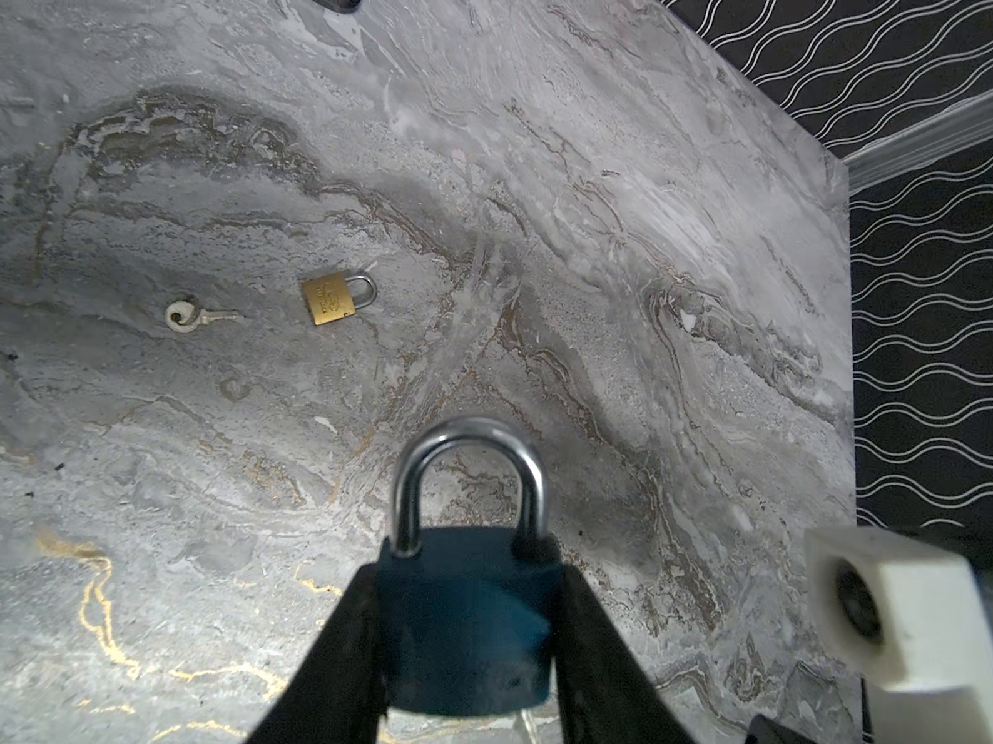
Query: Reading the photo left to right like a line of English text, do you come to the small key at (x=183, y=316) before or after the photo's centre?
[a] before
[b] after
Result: a
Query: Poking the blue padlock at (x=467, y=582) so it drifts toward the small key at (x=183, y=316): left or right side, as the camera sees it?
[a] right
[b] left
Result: a
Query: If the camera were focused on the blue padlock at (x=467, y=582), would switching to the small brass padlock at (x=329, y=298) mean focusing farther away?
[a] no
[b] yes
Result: b
